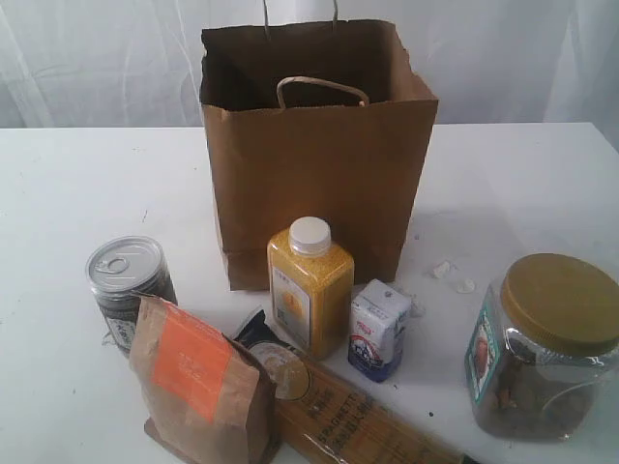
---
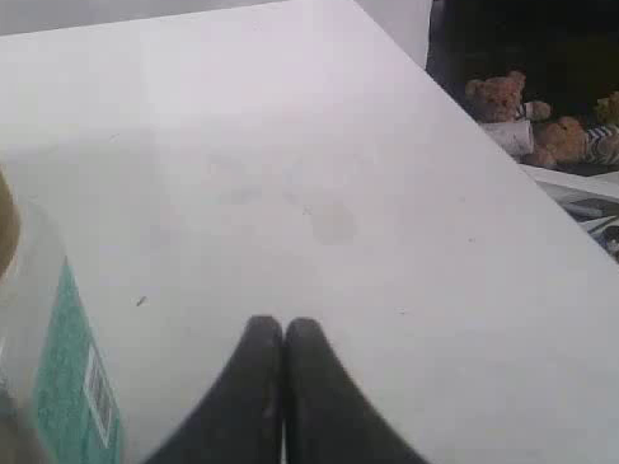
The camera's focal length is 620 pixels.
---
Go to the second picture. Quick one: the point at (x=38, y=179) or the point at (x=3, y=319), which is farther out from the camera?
The point at (x=38, y=179).
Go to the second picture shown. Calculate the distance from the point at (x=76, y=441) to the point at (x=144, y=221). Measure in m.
Approx. 0.205 m.
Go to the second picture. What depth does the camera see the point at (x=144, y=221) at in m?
Approx. 0.398 m.
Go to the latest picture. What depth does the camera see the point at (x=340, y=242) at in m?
Approx. 0.379 m.
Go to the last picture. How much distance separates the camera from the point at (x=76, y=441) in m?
Approx. 0.209 m.
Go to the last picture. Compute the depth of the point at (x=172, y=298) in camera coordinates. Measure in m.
Approx. 0.347 m.
